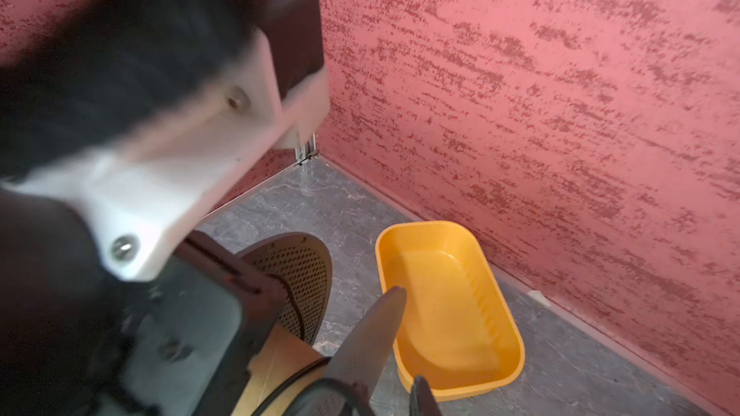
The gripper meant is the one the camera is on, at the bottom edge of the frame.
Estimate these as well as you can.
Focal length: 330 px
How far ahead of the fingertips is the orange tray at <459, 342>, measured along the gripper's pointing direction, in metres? 0.279 metres
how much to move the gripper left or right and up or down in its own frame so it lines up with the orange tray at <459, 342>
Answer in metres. right 0.112 metres, then down 0.282 metres
